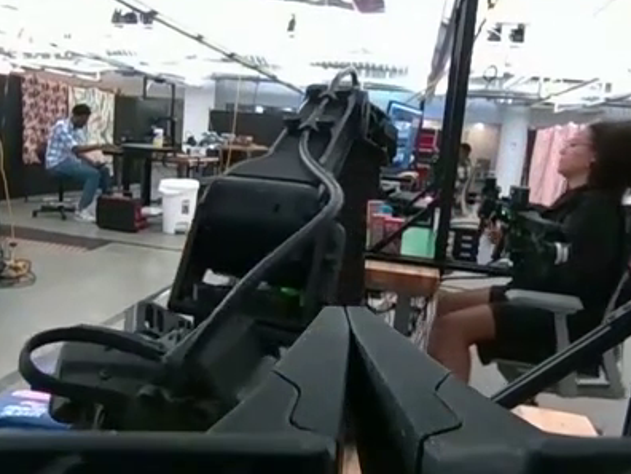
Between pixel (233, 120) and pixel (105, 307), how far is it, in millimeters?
2583 mm
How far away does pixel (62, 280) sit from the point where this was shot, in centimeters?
373.1 cm
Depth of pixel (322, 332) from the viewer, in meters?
0.091 m
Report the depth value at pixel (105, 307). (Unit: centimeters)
327.8 cm
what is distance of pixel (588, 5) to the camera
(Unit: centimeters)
440.9 cm
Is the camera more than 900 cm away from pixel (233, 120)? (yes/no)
no
